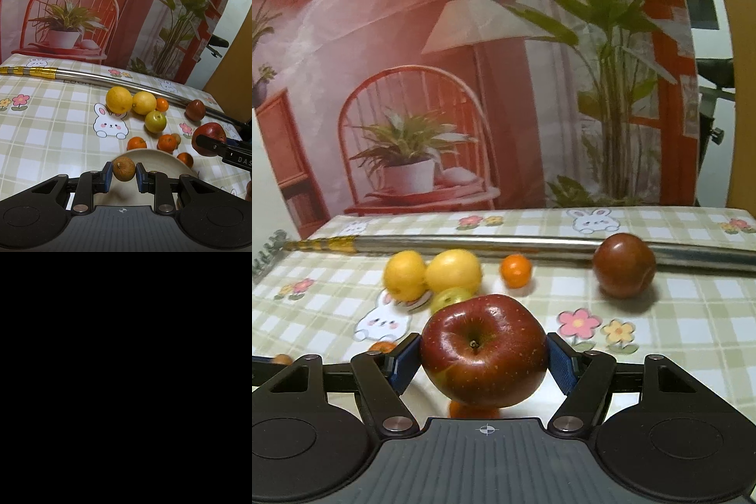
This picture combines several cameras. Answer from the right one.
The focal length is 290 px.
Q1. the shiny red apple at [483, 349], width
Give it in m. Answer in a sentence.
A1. To fit around the shiny red apple at [483, 349], the fingers should spread 0.054m.

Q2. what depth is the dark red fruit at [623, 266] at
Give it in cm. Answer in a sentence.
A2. From where the picture was taken, the dark red fruit at [623, 266] is about 24.8cm away.

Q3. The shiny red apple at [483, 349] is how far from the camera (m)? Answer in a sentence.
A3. The range from the camera to the shiny red apple at [483, 349] is 0.117m.

